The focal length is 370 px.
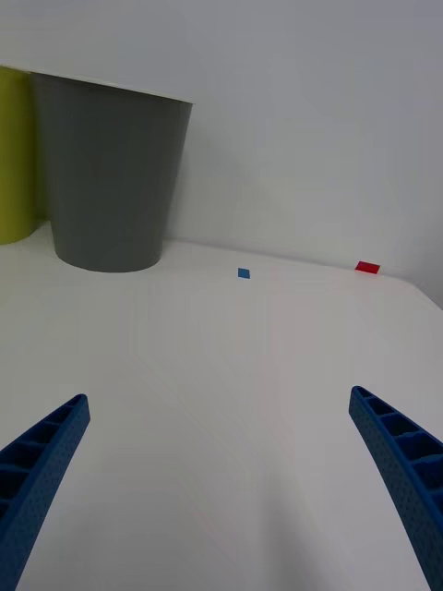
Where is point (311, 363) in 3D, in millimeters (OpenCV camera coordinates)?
(100, 70, 388)

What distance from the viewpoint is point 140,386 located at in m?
0.31

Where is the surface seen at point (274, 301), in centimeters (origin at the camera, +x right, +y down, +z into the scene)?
(8.0, 0.4, 51.3)

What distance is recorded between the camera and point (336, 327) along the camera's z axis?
1.557 feet

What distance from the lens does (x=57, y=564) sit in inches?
7.25

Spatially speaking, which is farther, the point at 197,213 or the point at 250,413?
the point at 197,213

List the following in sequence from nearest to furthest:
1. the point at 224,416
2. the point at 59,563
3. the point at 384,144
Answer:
1. the point at 59,563
2. the point at 224,416
3. the point at 384,144

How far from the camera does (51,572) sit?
0.18 metres

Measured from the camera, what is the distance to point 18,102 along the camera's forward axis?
0.45m

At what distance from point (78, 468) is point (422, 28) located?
676 mm

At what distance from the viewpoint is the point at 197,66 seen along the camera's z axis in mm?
535

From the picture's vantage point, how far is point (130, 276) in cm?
50.5

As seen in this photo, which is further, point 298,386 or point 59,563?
point 298,386

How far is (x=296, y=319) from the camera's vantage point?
47.2 centimetres

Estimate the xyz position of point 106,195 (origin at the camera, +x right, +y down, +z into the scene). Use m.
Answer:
(-0.138, -0.128, 0.448)

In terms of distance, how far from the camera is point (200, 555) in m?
0.20

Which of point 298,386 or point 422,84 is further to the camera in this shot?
point 422,84

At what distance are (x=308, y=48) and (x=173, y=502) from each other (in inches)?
23.37

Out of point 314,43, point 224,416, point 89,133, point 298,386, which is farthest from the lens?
point 314,43

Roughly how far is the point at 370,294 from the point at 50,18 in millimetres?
632

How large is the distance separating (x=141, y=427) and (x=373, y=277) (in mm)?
550

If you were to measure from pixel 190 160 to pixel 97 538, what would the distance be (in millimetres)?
543

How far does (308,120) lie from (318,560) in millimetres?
568
